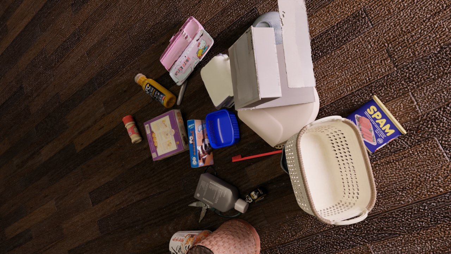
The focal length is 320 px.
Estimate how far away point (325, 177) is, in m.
0.730
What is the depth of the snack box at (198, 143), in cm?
105.2
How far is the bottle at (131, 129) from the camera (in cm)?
123.9
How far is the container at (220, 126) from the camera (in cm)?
102.4
